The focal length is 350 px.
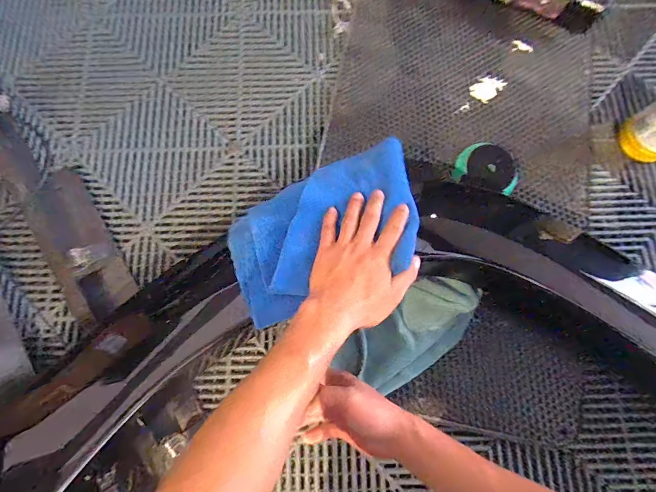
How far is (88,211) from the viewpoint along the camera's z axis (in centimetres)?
56.7

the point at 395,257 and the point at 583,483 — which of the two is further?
the point at 583,483

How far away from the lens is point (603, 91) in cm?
61.9

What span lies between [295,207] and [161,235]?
0.263 m

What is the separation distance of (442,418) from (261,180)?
458 millimetres

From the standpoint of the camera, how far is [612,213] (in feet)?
1.843

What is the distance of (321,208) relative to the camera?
0.439 meters

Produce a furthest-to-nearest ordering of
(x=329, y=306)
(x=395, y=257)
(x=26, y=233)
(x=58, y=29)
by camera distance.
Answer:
(x=58, y=29) → (x=26, y=233) → (x=395, y=257) → (x=329, y=306)

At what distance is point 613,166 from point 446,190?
0.274m

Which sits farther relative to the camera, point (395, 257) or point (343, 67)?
point (343, 67)

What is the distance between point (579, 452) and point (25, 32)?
1.139 meters

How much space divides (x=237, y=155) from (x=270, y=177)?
70 millimetres

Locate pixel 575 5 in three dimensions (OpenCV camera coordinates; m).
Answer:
(0.410, -0.399, 0.580)

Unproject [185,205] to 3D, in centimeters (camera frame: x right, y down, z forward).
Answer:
(-23.5, -6.8, 57.7)

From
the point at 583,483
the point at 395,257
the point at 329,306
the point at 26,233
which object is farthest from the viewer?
the point at 26,233

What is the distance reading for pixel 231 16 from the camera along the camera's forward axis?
66.0 centimetres

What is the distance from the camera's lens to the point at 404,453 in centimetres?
37.2

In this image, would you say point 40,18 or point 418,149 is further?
point 40,18

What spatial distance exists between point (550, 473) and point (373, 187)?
458 mm

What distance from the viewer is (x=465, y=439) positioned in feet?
1.608

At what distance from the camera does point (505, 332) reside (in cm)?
50.9

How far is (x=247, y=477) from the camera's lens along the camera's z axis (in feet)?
0.922

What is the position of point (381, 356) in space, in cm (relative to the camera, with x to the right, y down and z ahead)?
(7.5, 15.4, 48.8)
